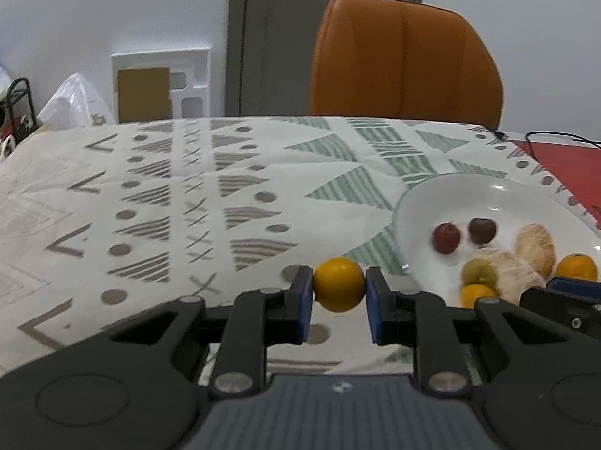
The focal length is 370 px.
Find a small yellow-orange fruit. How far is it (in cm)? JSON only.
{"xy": [339, 283], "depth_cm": 13.6}
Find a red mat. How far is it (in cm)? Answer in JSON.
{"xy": [590, 175], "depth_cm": 49.3}
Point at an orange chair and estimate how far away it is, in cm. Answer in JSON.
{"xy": [403, 62], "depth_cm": 75.0}
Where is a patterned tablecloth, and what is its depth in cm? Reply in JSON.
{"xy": [172, 205], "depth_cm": 28.7}
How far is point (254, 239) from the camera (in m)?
0.264
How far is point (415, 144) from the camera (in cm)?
44.9
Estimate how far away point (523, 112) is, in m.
1.073
